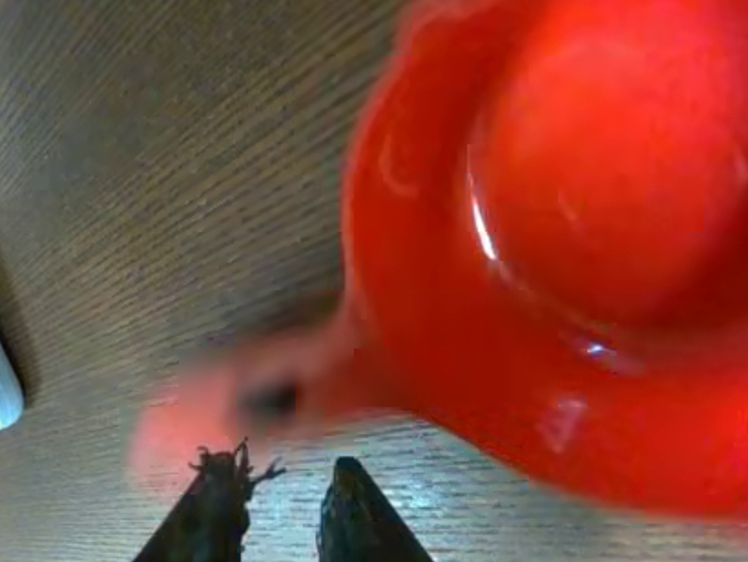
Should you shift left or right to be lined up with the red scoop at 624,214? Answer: My answer: right.
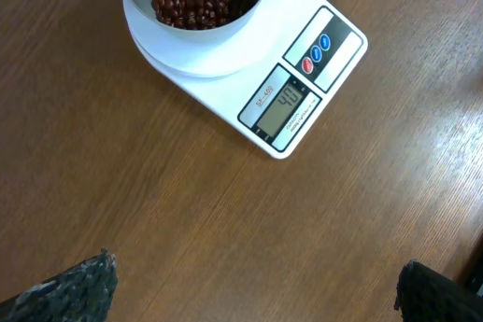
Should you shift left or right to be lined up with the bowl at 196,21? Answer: My answer: left.
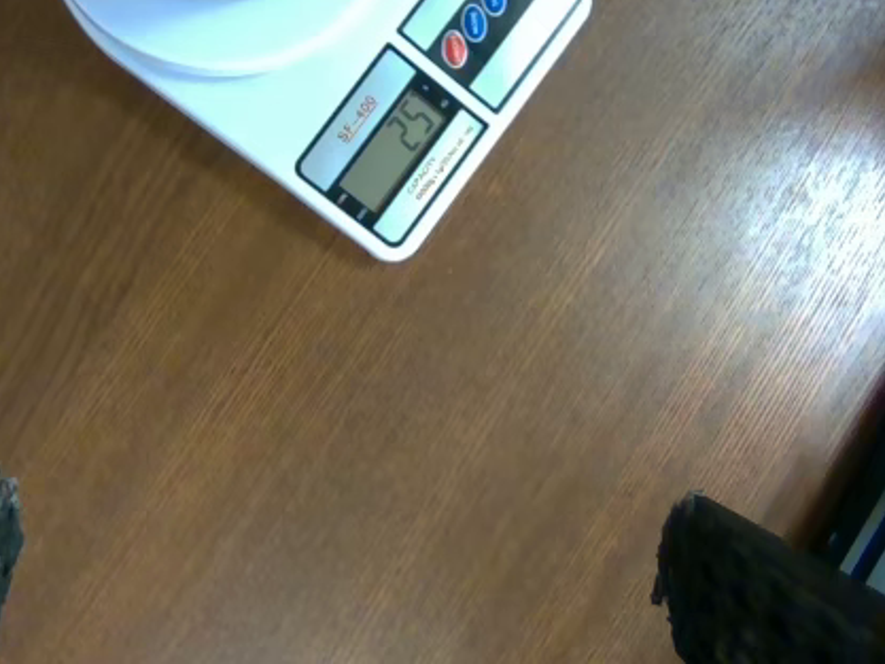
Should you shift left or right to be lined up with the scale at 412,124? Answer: My answer: right.
